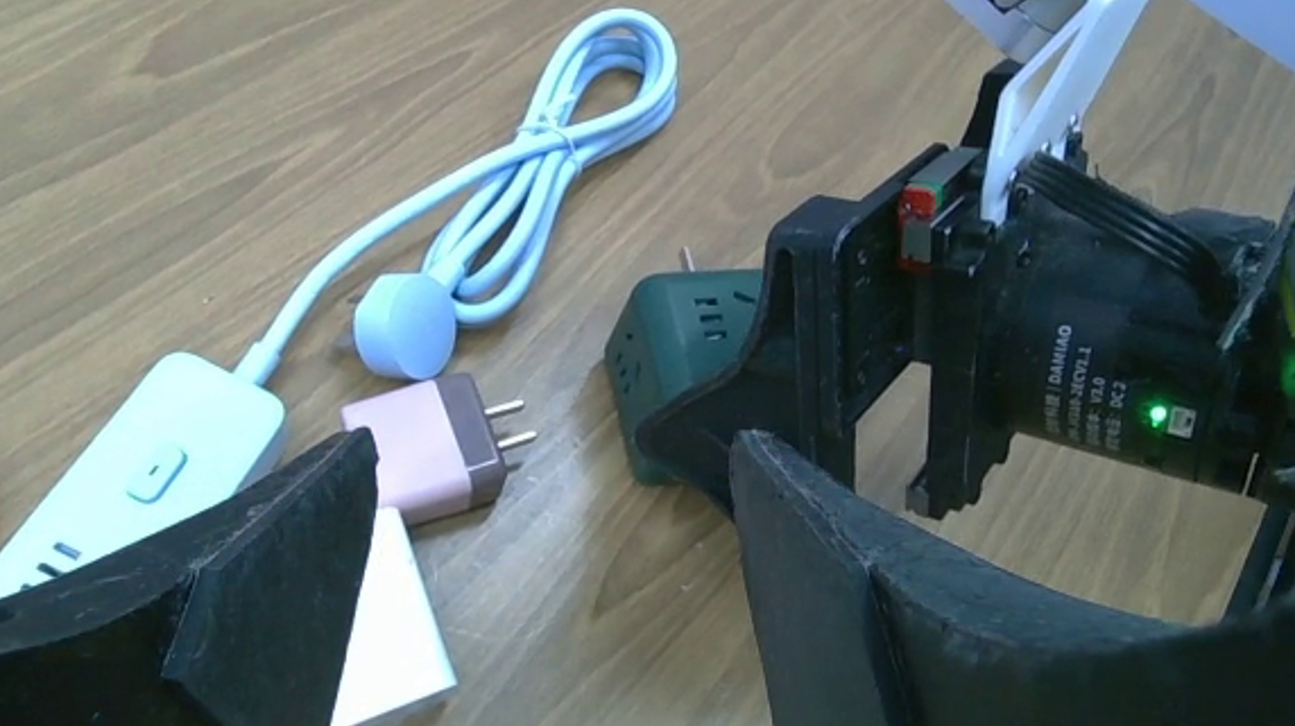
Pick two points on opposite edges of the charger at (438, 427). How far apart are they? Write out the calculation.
Actual size ~ 4.4 cm
Opposite edges: (423, 382), (466, 511)
Apparent size = sqrt((466 - 423)**2 + (511 - 382)**2) = 136 px
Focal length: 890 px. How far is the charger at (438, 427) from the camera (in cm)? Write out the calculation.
Depth = focal length * actual size / apparent size = 890 * 4.4 / 136 = 28.8 cm
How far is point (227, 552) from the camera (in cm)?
9.2
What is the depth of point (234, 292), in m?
0.321
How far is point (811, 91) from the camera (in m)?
0.446
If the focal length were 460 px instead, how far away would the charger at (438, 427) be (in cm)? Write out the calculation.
Depth = focal length * actual size / apparent size = 460 * 4.4 / 136 = 14.9 cm
